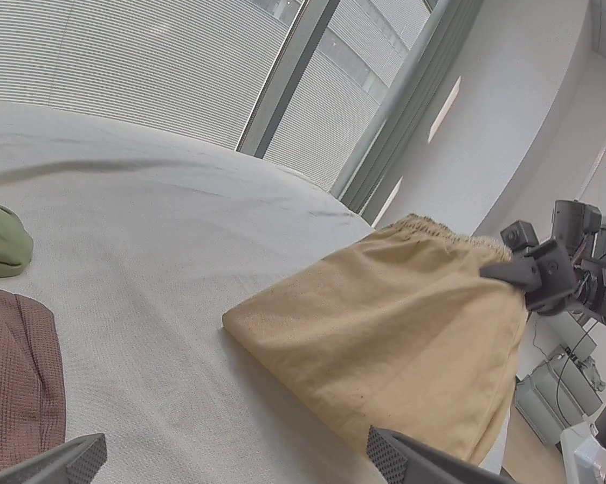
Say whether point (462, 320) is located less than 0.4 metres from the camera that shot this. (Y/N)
Y
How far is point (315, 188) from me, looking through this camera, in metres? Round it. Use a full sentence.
From the viewpoint of this photo, point (315, 188) is 1.48 metres away.
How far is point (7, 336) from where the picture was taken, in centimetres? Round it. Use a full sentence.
The estimated depth of point (7, 336) from the camera is 11 centimetres.
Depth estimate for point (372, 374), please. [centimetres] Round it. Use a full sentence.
Point (372, 374) has a depth from the camera of 19 centimetres.
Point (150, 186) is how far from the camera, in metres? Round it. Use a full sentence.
From where the picture was taken, point (150, 186) is about 0.48 metres away.
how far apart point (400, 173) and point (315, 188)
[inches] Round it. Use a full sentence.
Point (400, 173) and point (315, 188) sit about 41 inches from each other.
